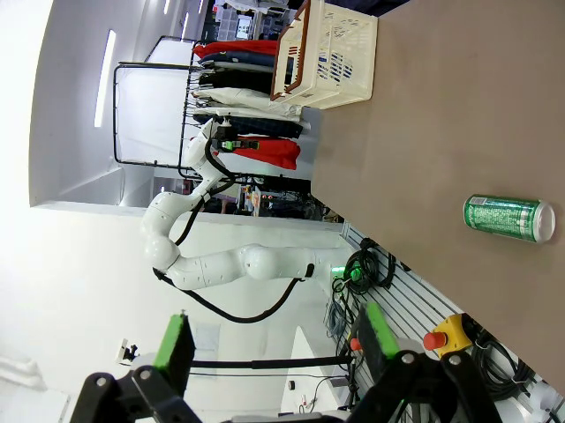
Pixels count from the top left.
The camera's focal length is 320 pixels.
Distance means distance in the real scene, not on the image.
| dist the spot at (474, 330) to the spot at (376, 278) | 0.44 meters |
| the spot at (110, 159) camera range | 3.32 meters |
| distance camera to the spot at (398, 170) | 0.66 meters |
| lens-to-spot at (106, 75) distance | 2.73 meters |
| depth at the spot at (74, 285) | 1.77 meters |
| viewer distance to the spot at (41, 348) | 1.83 meters |
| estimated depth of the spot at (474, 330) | 0.54 meters |
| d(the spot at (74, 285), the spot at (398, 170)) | 2.07 meters |
